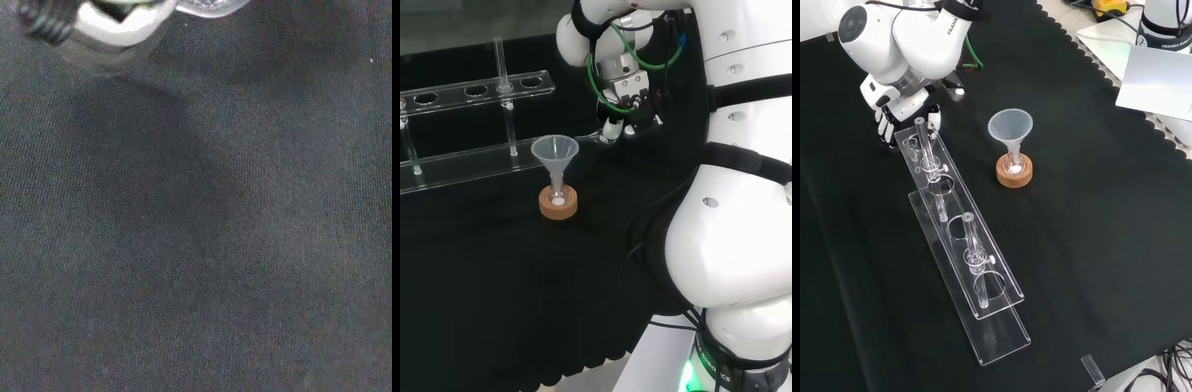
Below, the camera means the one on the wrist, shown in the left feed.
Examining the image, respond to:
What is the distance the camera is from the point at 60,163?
0.412ft

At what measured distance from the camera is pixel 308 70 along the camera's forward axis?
0.147 metres

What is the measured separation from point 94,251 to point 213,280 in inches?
1.12

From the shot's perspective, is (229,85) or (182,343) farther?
(229,85)

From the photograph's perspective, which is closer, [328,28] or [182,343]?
[182,343]

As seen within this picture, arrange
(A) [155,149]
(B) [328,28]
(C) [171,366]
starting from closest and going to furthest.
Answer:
(C) [171,366] < (A) [155,149] < (B) [328,28]

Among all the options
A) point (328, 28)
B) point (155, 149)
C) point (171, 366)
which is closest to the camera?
point (171, 366)

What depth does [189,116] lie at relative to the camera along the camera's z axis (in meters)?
0.136

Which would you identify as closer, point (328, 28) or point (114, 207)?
point (114, 207)

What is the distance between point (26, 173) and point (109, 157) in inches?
0.82

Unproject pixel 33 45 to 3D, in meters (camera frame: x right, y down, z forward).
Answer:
(-0.046, -0.042, 0.141)

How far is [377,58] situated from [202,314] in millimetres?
94

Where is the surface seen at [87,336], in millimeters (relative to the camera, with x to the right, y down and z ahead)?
(-23, 30, 108)

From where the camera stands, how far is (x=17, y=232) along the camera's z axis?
0.117 m

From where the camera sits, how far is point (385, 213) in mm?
129

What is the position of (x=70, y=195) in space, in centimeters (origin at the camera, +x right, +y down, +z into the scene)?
(-3.1, 0.0, 12.2)

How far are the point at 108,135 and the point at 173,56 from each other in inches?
1.27

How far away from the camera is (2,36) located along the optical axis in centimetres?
14.1

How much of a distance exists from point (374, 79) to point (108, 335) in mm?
104

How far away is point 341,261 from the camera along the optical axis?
0.122 m

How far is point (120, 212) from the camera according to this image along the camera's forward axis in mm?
121

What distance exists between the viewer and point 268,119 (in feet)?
0.452

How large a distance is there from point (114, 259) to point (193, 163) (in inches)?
1.28
